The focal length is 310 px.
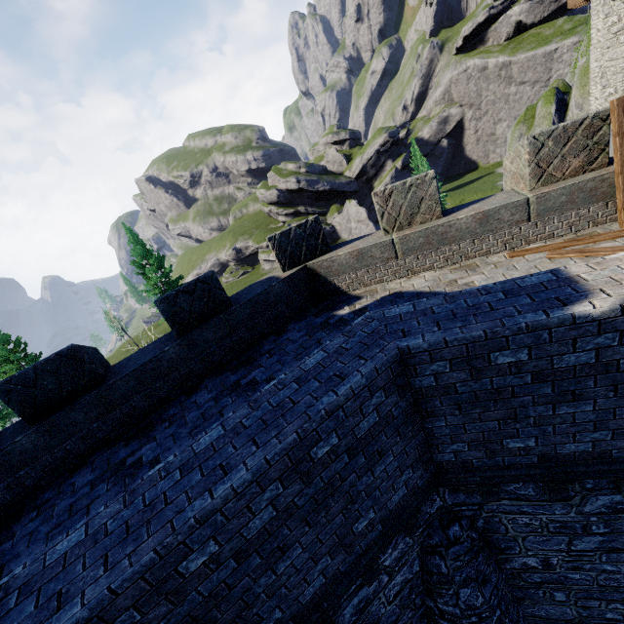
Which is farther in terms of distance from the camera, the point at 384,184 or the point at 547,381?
the point at 384,184

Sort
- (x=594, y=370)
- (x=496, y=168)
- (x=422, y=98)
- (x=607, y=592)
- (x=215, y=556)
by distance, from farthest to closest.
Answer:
1. (x=422, y=98)
2. (x=496, y=168)
3. (x=607, y=592)
4. (x=594, y=370)
5. (x=215, y=556)

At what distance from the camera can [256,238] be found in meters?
57.8

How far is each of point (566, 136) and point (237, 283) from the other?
181 ft

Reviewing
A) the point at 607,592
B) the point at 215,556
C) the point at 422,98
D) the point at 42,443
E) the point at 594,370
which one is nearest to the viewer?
the point at 215,556

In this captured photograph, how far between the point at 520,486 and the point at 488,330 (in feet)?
12.2

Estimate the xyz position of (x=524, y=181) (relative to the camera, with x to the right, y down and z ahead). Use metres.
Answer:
(4.41, -2.71, 6.49)

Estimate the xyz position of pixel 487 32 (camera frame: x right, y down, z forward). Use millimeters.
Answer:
(29519, -47116, 52625)

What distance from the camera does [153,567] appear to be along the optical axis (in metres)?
2.66

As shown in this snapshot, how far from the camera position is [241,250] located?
62875 millimetres

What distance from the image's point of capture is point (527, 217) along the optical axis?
6379 mm

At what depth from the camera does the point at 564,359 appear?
345 cm

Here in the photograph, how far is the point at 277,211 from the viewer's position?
59.3 meters

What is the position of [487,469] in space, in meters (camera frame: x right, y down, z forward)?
(2.56, 2.30, 4.56)

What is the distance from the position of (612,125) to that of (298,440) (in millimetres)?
7322

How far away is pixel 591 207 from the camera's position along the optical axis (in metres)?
6.10

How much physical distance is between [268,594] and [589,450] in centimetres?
433

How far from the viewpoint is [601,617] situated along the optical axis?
7.12 metres

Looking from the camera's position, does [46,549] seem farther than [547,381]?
No

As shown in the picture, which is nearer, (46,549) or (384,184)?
(46,549)

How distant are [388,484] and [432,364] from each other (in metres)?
1.77

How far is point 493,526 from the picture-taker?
607 cm

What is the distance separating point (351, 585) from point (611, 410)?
13.2 feet
